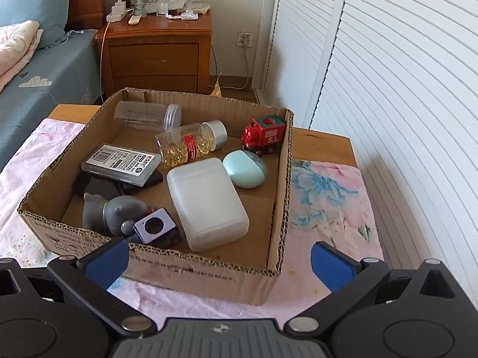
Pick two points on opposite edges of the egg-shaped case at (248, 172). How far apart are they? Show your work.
Real size ≈ 5.3 cm
Edges: (236, 150), (256, 187)
Size in pixels = sqrt((256 - 236)^2 + (187 - 150)^2) = 42 px
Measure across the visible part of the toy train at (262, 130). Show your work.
Real size ≈ 4.9 cm
Edges: (261, 116), (265, 152)
Size in pixels = sqrt((265 - 261)^2 + (152 - 116)^2) = 36 px
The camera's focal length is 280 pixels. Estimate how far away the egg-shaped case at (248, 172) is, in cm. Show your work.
Distance from the camera = focal length * real size / size in pixels = 280 * 5.3 / 42 = 35.3 cm
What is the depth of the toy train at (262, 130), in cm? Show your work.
Distance from the camera = focal length * real size / size in pixels = 280 * 4.9 / 36 = 38.1 cm
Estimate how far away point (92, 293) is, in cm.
6.6
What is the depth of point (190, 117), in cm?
41.1
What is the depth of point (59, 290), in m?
0.07
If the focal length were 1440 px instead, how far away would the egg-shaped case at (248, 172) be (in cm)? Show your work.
Distance from the camera = focal length * real size / size in pixels = 1440 * 5.3 / 42 = 181.7 cm
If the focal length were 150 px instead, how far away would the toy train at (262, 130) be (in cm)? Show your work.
Distance from the camera = focal length * real size / size in pixels = 150 * 4.9 / 36 = 20.4 cm
